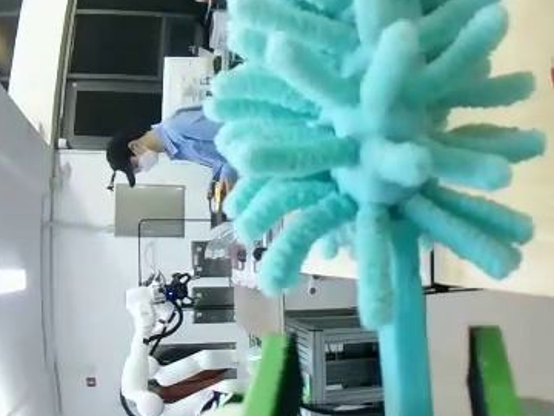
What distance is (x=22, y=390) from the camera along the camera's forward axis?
15.209 ft

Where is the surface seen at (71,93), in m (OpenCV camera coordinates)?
(-2.086, -1.142, 5.283)

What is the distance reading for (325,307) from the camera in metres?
3.217

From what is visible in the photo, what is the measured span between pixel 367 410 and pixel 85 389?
461.7cm

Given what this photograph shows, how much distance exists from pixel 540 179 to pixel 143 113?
5.579 m

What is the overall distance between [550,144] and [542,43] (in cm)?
5.2

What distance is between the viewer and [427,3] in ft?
0.333

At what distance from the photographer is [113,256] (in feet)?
20.059

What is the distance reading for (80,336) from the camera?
5.979 metres

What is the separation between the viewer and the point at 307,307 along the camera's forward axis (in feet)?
10.064

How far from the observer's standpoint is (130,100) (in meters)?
5.471

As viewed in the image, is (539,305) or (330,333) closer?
(539,305)

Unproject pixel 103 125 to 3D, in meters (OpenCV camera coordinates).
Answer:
(-1.782, -0.835, 5.485)

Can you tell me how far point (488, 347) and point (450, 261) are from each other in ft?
0.697

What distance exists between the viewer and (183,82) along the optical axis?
14.891 ft

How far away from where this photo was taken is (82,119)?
540.9cm

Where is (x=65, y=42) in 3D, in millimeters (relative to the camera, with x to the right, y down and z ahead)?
(-2041, -1552, 4892)

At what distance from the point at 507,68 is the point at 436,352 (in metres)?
0.817

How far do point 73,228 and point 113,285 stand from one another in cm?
77.9
